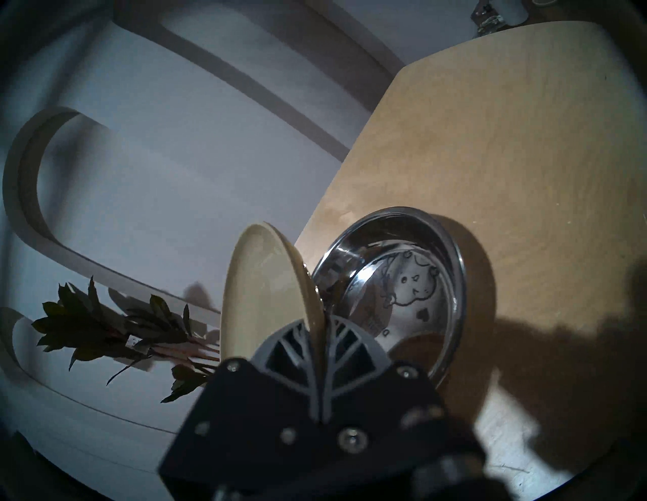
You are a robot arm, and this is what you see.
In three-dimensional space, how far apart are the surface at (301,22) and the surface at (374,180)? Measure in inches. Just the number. 65.1
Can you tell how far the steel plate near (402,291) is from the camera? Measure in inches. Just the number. 9.0
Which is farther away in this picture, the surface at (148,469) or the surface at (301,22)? surface at (148,469)
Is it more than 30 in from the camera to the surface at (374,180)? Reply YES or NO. NO
